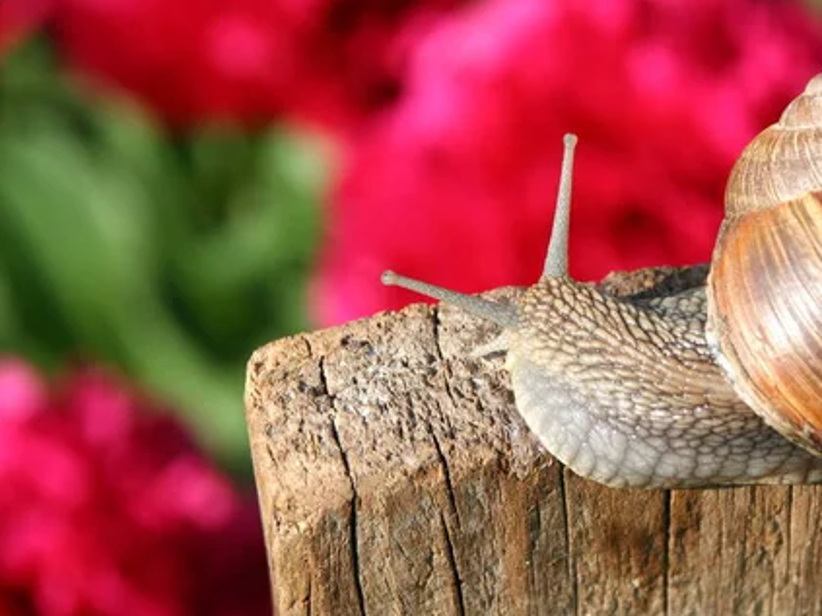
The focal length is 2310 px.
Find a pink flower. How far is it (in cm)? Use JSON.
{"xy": [595, 82], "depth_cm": 39.5}
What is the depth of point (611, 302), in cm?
31.3
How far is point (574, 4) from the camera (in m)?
0.413
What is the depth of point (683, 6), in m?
0.422
